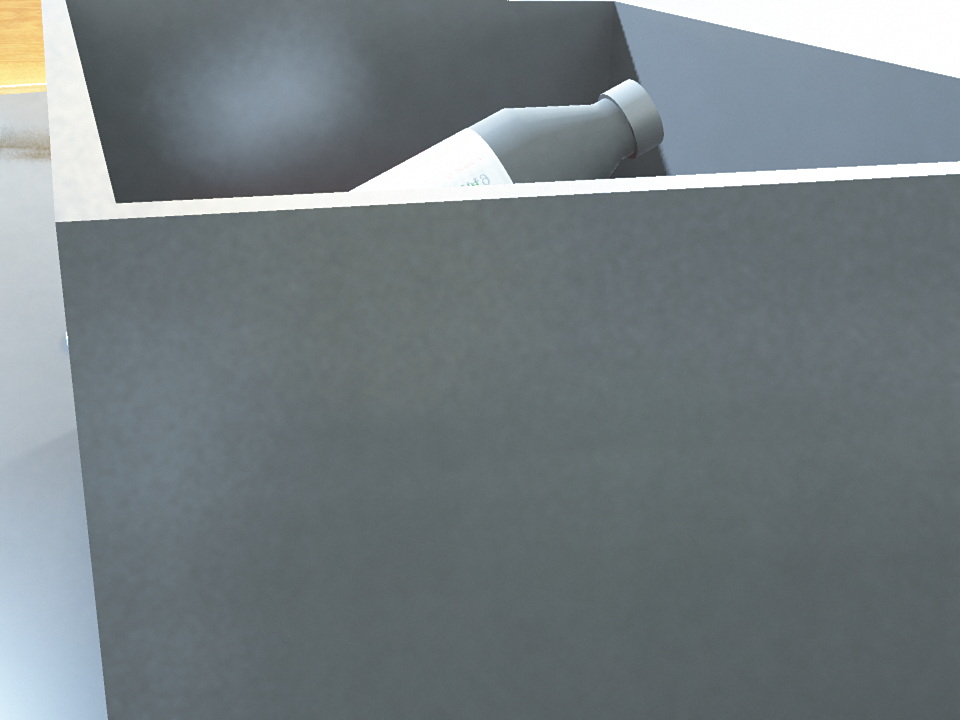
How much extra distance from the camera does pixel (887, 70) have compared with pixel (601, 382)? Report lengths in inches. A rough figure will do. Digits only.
7
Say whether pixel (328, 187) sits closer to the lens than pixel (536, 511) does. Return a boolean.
False
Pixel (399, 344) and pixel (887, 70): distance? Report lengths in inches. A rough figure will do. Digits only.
11
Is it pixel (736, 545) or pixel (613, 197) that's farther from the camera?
pixel (736, 545)
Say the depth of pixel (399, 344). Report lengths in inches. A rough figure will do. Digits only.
9
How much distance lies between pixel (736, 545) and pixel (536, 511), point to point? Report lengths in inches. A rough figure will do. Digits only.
2
